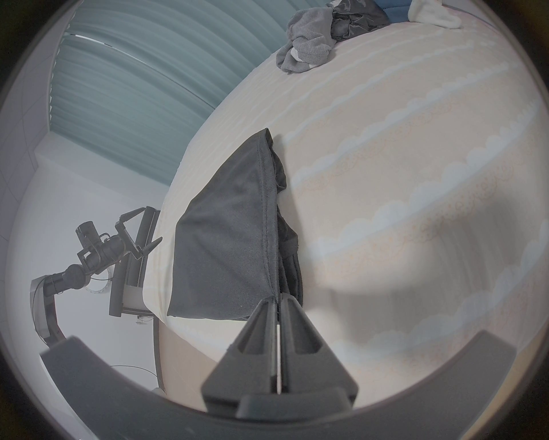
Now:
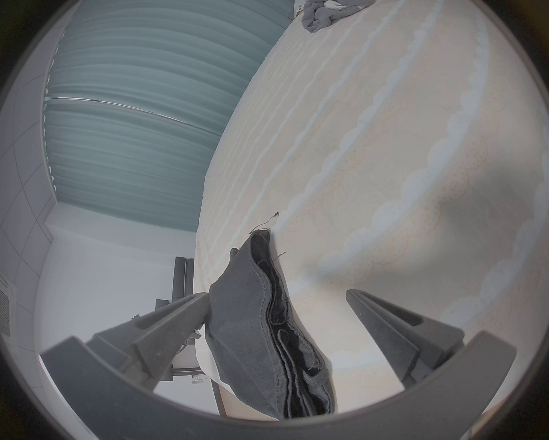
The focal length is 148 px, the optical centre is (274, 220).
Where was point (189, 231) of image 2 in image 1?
[164, 184]
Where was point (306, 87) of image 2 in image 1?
[228, 145]
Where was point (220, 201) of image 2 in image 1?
[181, 185]
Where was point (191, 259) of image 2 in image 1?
[160, 212]
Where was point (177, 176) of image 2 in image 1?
[165, 132]
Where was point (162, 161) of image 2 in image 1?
[155, 116]
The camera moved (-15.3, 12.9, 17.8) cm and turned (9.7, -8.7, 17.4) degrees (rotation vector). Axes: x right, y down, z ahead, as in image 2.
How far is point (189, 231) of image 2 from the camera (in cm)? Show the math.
In image 1: (164, 184)
Lens distortion: too large to triangulate
Estimated depth ≈ 223.9 cm
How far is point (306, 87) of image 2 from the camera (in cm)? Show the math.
In image 1: (228, 145)
Lens distortion: too large to triangulate
Estimated depth ≈ 19.2 cm
